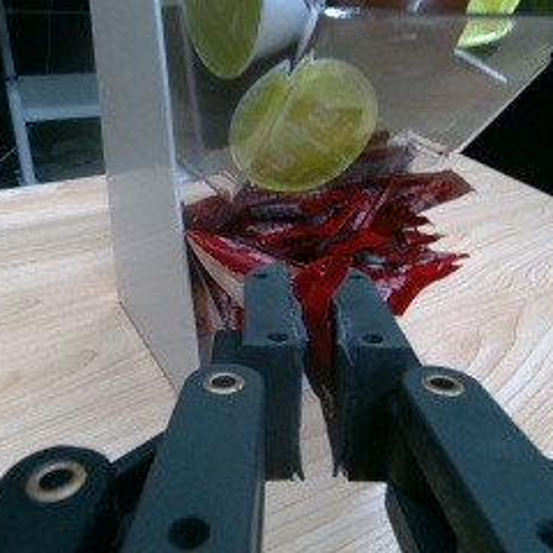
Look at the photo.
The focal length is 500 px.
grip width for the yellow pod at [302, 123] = 5.3 cm
